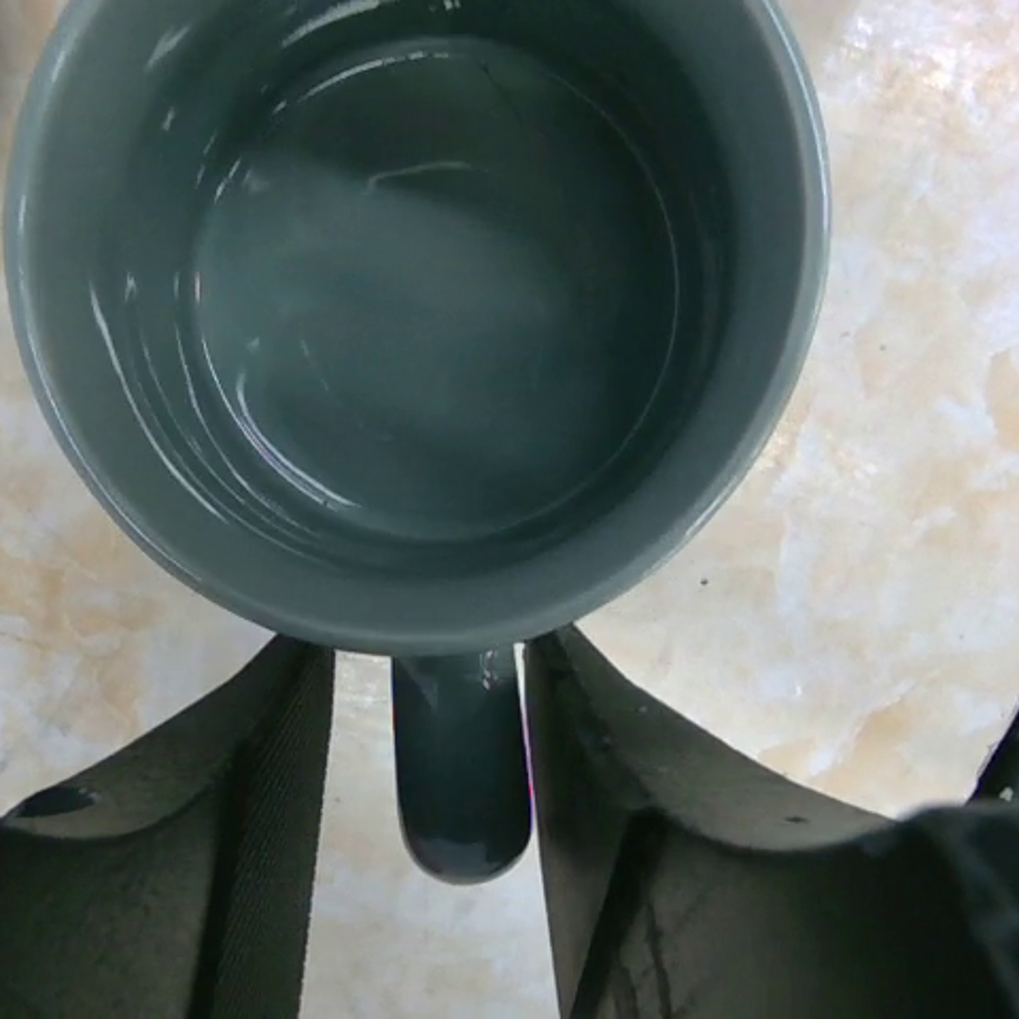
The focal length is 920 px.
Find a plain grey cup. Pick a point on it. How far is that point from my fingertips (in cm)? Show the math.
Where the fingertips would meet: pixel (429, 629), depth ≈ 14.9 cm
Plain grey cup: pixel (417, 232), depth ≈ 14.6 cm
Ahead = object depth - fingertip depth = 14.6 - 14.9 = -0.3 cm
Right of the fingertips ≈ -0.2 cm
Down from the fingertips ≈ -6.3 cm
Distance = √(ahead² + right² + down²) = √((-0.3)² + (-0.2)² + (-6.3)²) = 6.3 cm
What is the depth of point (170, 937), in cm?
5.4
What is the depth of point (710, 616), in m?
0.205
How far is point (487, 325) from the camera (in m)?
0.147
